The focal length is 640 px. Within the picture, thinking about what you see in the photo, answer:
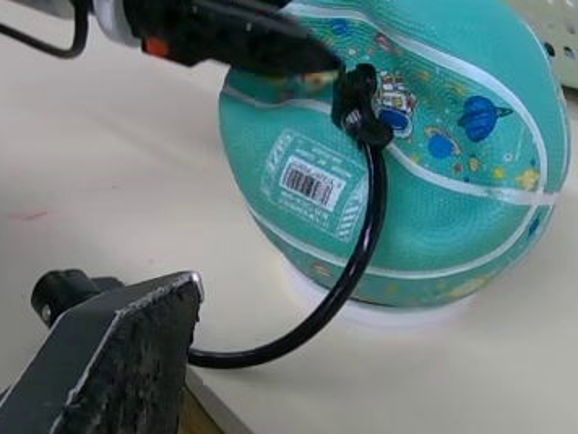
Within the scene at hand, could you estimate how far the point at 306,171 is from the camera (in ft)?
0.936

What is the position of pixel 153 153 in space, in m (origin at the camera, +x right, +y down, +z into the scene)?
(-0.095, -0.045, 0.468)

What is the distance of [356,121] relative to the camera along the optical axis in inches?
10.63

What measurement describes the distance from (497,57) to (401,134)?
0.051 m

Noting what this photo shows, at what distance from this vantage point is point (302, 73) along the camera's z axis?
0.289 meters

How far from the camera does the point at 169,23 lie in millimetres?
301

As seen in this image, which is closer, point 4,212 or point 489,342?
point 489,342

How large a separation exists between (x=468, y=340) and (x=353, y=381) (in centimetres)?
6.6

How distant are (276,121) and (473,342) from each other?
0.488 ft

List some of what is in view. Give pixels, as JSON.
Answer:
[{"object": "needle fitting", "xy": [359, 101]}]

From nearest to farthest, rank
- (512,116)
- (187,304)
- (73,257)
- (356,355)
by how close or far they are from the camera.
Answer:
1. (187,304)
2. (512,116)
3. (356,355)
4. (73,257)

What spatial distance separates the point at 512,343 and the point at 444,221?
0.315 ft

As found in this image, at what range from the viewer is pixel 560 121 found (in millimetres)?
274

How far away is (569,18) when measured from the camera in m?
0.528

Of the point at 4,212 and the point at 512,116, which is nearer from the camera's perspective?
the point at 512,116

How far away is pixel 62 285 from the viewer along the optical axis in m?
0.309

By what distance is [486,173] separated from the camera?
0.258 metres

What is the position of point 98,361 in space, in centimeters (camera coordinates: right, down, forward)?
(-2.0, 1.5, 6.8)
